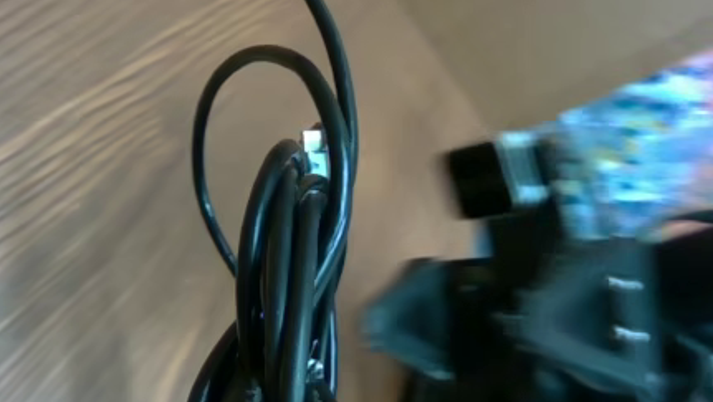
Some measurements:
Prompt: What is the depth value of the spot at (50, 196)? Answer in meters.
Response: roughly 0.30 m

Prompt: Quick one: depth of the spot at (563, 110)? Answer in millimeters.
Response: roughly 865 mm

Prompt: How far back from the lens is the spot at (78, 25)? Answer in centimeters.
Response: roughly 36 cm

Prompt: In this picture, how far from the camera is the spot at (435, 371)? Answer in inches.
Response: roughly 11 in

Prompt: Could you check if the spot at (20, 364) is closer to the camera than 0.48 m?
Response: yes

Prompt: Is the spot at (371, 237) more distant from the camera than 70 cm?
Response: no

